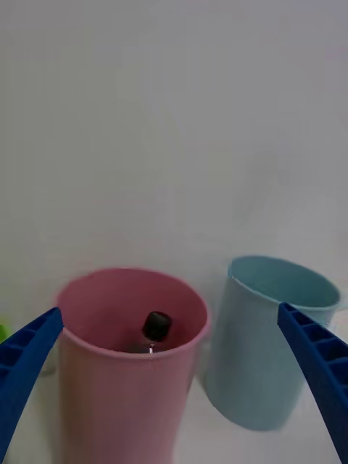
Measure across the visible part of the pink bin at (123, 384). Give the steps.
Actual size ~ 13.1 cm
Edges: (59, 366), (194, 366)
Size in the image = 194 - 59 = 135 px
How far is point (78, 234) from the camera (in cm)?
40.1
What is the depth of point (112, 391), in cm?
24.5
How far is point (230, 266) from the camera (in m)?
0.431
